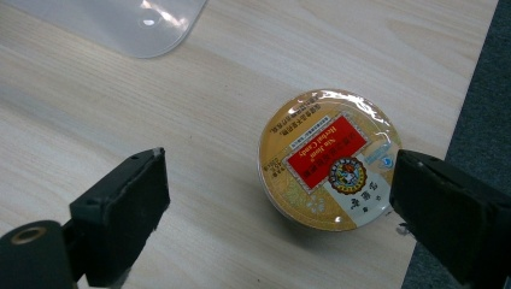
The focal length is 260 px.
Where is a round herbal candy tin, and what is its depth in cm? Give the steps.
Position in the image: (330, 143)
Edge pixels: (313, 226), (341, 90)
Size in the image = √((341 − 313)² + (226 − 90)²) = 139 px
Actual size ≈ 6.8 cm
Distance from the camera = focal length × actual size ÷ size in the image = 260 × 6.8 ÷ 139 = 12.7 cm
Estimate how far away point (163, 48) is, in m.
0.166
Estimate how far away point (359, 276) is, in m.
0.137
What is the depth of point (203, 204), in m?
0.147
